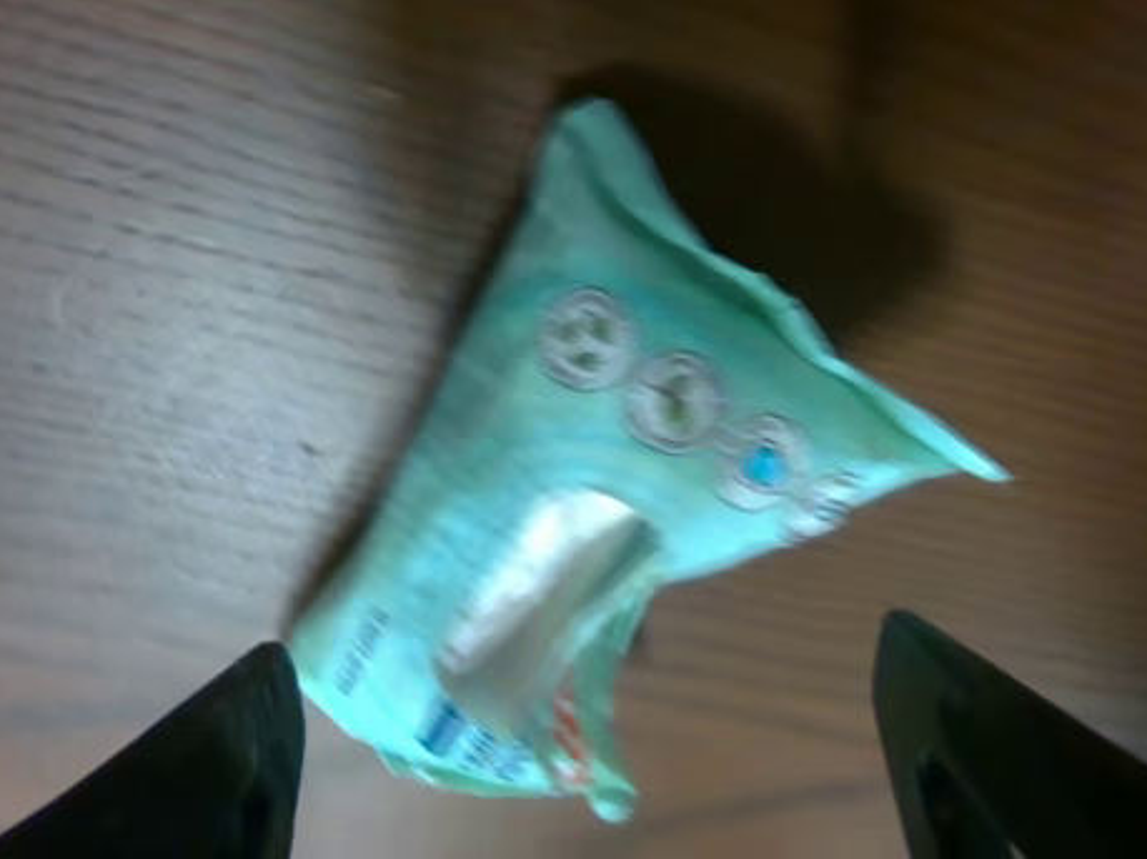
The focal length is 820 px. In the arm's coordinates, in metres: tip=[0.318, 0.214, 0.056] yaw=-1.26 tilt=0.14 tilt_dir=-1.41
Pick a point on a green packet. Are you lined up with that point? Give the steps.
Green packet: at (659, 437)
Where the gripper would land: (538, 550)
Offset right in the image ≈ 0.017 m
Offset up in the image ≈ 0.020 m
Image right, in the arm's axes = (cos(yaw), sin(yaw)) = (cos(-1.26), sin(-1.26)) = (0.306, -0.952)
Image up, in the arm's axes = (-sin(yaw), cos(yaw)) = (0.952, 0.306)
Move = offset right * image right + offset up * image up = 0.017 * (0.306, -0.952) + 0.020 * (0.952, 0.306) = (0.024, -0.010) m
Goal = tip + move = (0.318, 0.214) + (0.024, -0.010) = (0.342, 0.204) m
Distance to move = sqrt(0.024^2 + (-0.010)^2) = 0.026 m
Lined up (within 0.02 m)? 0.026 >= 0.02, so no
